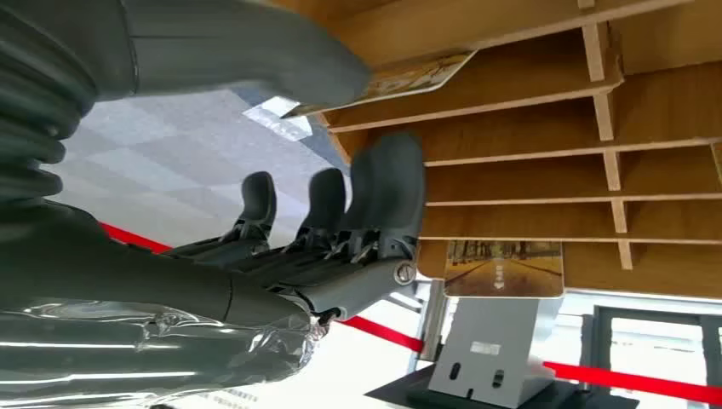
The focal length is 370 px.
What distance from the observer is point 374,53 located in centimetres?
16.3

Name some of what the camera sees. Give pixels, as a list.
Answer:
- card [420, 75]

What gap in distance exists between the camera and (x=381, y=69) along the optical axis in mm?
157

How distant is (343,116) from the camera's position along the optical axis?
0.595 ft
